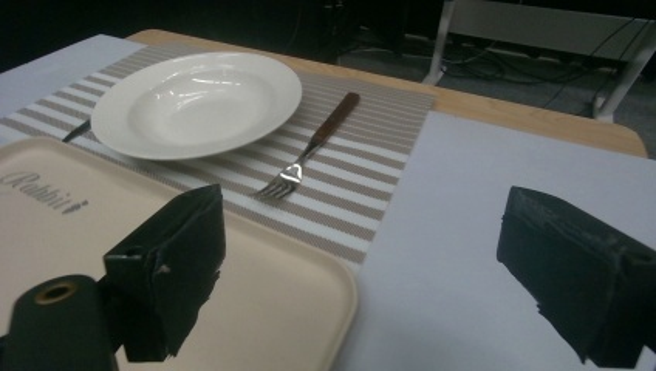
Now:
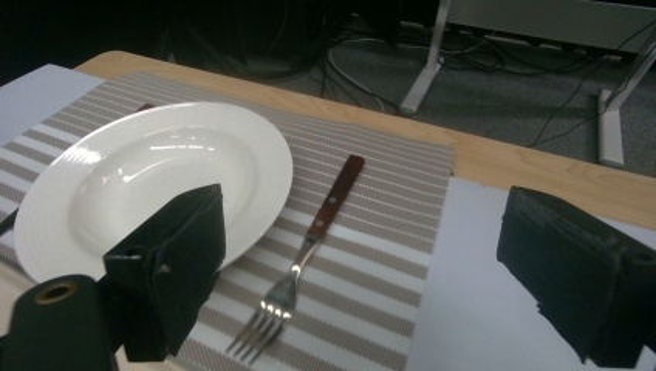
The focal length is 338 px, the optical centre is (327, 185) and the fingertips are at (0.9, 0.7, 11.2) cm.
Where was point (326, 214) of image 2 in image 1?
[327, 127]
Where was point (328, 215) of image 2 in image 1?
[329, 129]
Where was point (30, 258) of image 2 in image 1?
[103, 137]
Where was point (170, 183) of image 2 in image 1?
[207, 106]
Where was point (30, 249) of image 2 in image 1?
[103, 133]
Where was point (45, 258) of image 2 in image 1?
[114, 139]
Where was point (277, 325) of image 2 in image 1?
[287, 191]
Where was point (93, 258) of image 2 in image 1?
[147, 144]
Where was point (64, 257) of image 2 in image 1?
[126, 140]
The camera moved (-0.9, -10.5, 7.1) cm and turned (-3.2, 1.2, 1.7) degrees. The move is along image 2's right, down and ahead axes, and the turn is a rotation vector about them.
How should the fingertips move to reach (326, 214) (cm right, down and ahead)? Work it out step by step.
Same point in image 1: (327, 127)
Lens distortion: small
Without the rotation = (327, 127) rotated by (3.2, -1.2, -1.7) degrees = (318, 107)
Shift in y = 107 - 214 = -107 px
Pixels from centre = 107 - 185 = -78 px
Depth = (focal length * move down - pixels from centre * move ahead) / shift = (338 * (-10.5) - (-78) * 7.1) / (-107) = (-3549 - (-553.8)) / (-107) = -2995.2 / (-107) = 28.0 cm
Right of the camera = (x - centre x) * depth / focal length = (326 - 327) * 28.0 / 338 = -0.1 cm
Down from the camera = (y - centre y) * depth / focal length = (214 - 185) * 28.0 / 338 = 2.4 cm
From the fingertips = (right, down, depth) - fingertips = (-0.1, 2.4, 28.0) - (0.9, 0.7, 11.2) = (-1.0, 1.7, 16.8) cm
Between the fingers? no
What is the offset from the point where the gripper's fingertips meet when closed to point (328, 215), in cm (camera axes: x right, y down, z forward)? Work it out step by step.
Same point in image 1: (329, 129)
Lens distortion: small
Without the rotation = (329, 129) rotated by (3.2, -1.2, -1.7) degrees = (320, 109)
Shift in y = 109 - 215 = -106 px
Pixels from centre = 109 - 185 = -76 px
Depth = (focal length * move down - pixels from centre * move ahead) / shift = (338 * (-10.5) - (-76) * 7.1) / (-106) = (-3549 - (-539.6)) / (-106) = -3009.4 / (-106) = 28.4 cm
Right of the camera = (x - centre x) * depth / focal length = (328 - 327) * 28.4 / 338 = 0.1 cm
Down from the camera = (y - centre y) * depth / focal length = (215 - 185) * 28.4 / 338 = 2.5 cm
From the fingertips = (right, down, depth) - fingertips = (0.1, 2.5, 28.4) - (0.9, 0.7, 11.2) = (-0.8, 1.8, 17.2) cm
Between the fingers? no
